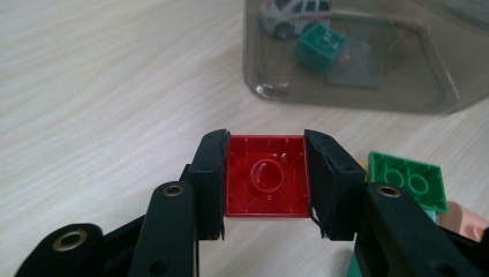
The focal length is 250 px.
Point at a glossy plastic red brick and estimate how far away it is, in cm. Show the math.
Pixel: (265, 176)
Edges: (268, 135), (268, 216)
Apparent size = 216 - 135 = 81 px
Physical size ≈ 3.4 cm
Distance from the camera = focal length * physical size / apparent size = 250 * 3.4 / 81 = 10.5 cm
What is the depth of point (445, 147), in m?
0.204
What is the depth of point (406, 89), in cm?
22.7
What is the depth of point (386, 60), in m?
0.241
